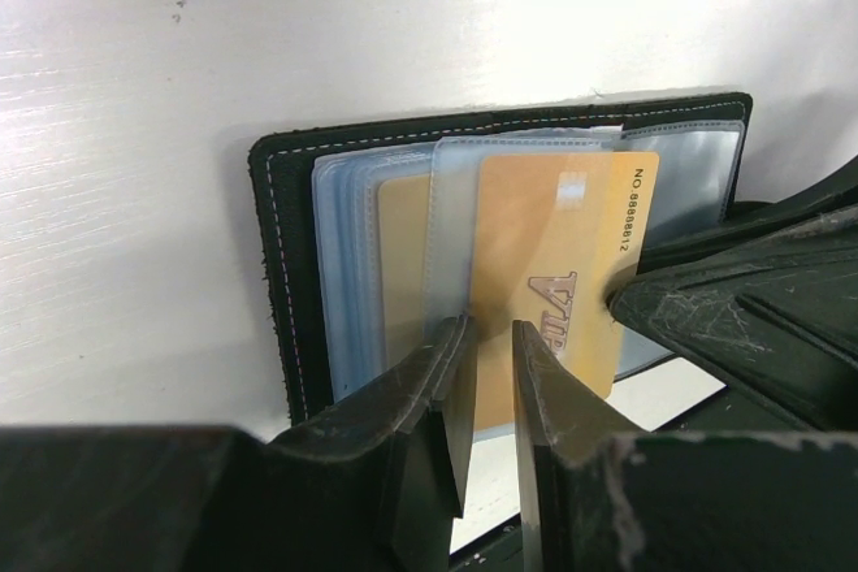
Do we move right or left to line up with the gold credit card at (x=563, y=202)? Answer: Hmm, right.
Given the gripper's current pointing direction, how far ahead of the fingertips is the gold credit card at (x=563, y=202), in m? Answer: 0.03 m from the fingertips.
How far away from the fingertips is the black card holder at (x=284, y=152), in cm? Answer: 7 cm from the fingertips.
